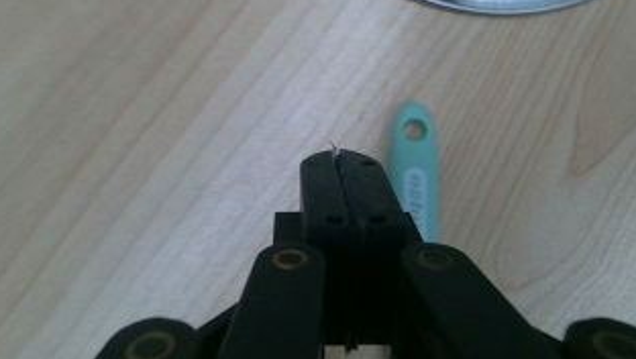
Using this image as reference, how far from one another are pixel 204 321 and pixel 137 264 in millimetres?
29

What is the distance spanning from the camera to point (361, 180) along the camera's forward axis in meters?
0.096

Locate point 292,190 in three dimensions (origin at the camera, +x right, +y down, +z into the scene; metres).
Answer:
(-0.008, 0.004, 0.144)

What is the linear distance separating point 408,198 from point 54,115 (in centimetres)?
12.2

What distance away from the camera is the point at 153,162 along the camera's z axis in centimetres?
14.5

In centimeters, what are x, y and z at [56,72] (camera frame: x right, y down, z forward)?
(-9.2, -3.7, 14.8)

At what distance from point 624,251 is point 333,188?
10.5 cm

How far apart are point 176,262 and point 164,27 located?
8.0 centimetres

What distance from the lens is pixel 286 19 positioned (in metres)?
0.150

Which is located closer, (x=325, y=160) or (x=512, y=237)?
(x=325, y=160)

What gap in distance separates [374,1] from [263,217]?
8.2 cm

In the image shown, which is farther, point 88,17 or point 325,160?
point 88,17

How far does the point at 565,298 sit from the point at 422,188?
0.055m

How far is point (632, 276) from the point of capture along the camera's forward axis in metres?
0.141

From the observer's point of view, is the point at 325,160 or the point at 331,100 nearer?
the point at 325,160

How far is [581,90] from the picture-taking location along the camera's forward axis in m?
0.147

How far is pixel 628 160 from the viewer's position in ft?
0.474

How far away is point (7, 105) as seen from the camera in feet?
0.480

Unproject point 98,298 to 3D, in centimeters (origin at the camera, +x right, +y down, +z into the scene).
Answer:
(-7.1, 3.9, 14.0)

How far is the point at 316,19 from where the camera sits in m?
0.150

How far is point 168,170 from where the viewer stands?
144mm
